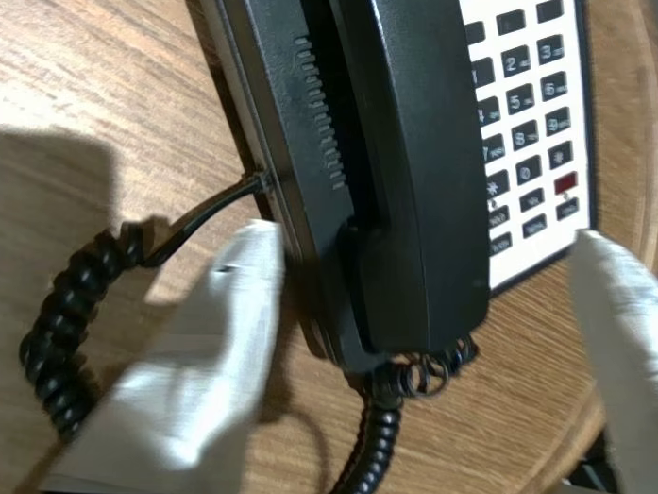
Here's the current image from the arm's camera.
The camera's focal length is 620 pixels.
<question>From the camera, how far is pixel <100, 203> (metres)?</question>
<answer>0.225 m</answer>
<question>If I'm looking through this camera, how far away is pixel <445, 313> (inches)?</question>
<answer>8.2 in</answer>
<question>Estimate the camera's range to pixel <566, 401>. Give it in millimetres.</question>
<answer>355 mm</answer>
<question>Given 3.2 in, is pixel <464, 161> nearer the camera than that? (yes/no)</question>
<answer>No</answer>
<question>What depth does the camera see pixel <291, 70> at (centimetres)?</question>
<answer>19.6 cm</answer>
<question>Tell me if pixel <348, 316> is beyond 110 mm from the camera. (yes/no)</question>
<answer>Yes</answer>
